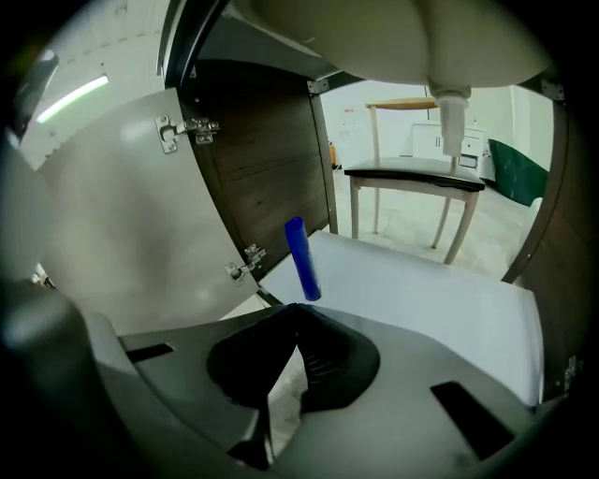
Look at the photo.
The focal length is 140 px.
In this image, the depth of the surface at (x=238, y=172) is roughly 0.26 m.
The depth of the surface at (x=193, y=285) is 0.21 m.
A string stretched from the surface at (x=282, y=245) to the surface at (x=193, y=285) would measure 0.24 m.
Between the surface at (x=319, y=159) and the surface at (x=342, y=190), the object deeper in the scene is the surface at (x=342, y=190).
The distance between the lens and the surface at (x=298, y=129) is 0.35 m.
